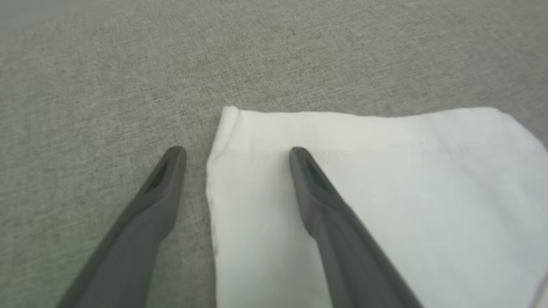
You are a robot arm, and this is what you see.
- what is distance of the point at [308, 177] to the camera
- about 9.0 centimetres
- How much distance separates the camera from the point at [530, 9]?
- about 17.3 centimetres
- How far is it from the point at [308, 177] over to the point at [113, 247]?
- about 5.8 centimetres
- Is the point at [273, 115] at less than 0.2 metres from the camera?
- yes
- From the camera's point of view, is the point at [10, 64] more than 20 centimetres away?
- no
